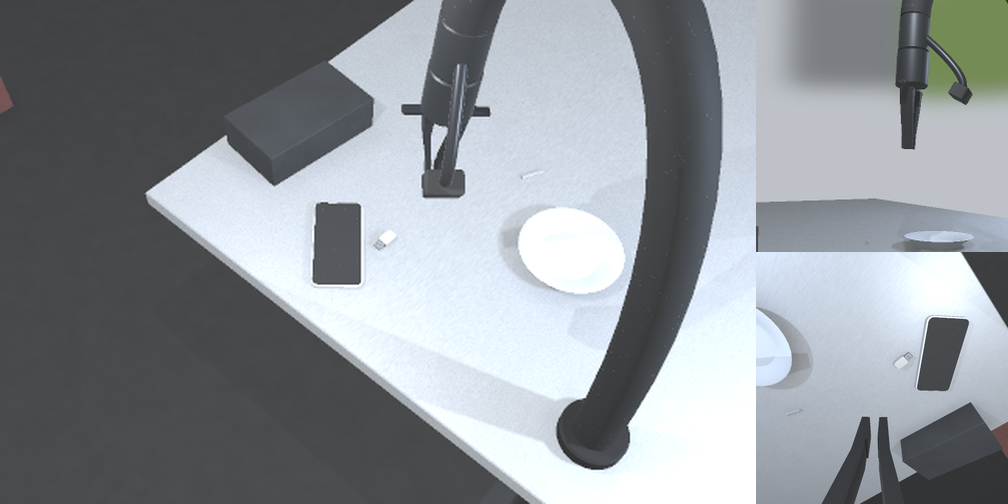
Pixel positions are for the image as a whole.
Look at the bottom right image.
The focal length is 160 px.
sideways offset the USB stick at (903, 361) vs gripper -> 3 centimeters to the right
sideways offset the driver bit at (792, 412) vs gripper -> 21 centimeters to the left
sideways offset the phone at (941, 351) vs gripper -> 11 centimeters to the right
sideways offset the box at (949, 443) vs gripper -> 14 centimeters to the right
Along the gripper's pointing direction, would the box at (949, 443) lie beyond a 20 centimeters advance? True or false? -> false
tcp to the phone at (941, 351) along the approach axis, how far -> 20 centimeters
